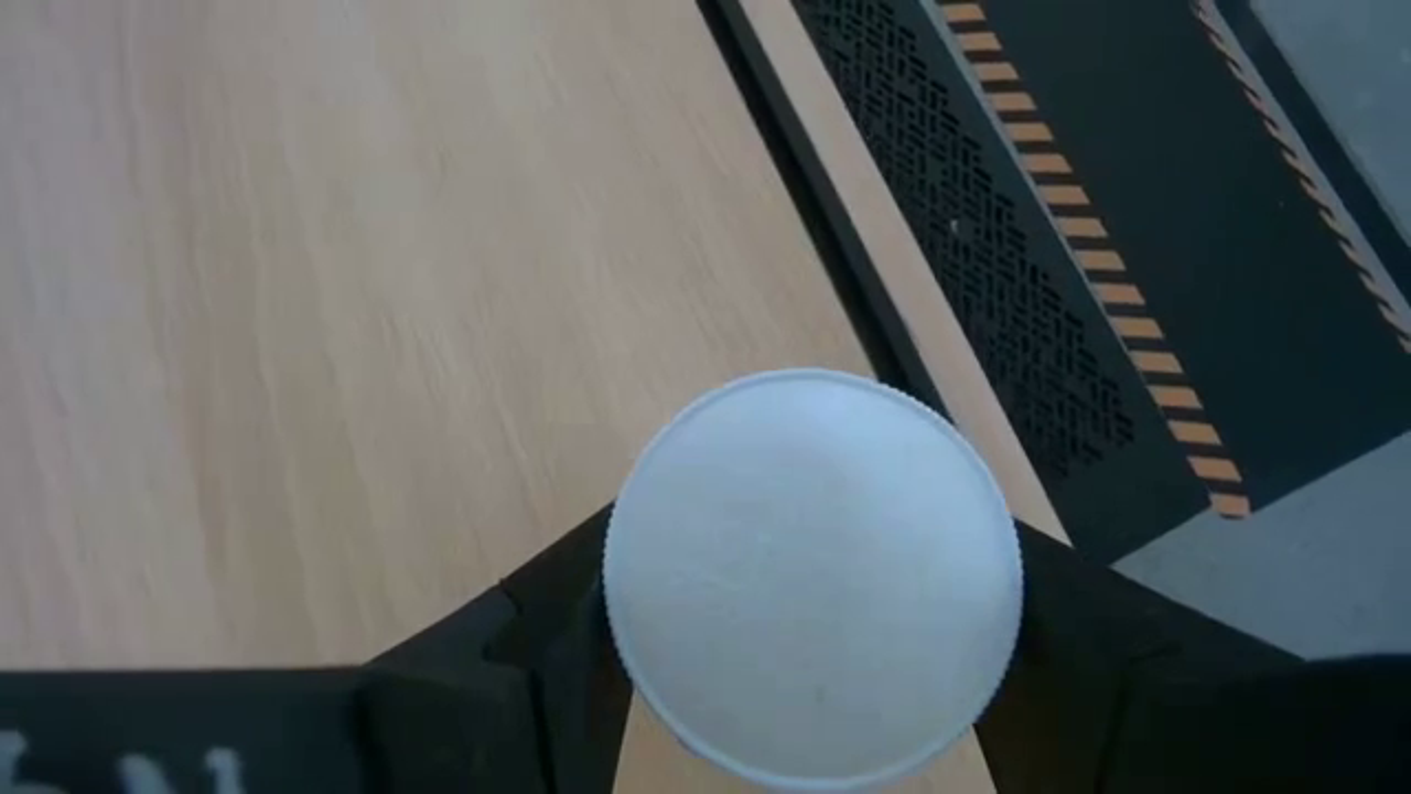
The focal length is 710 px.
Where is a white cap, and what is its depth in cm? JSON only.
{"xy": [816, 581], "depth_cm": 7.5}
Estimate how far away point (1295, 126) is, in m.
1.262
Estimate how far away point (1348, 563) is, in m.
1.079
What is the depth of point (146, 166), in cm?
15.0
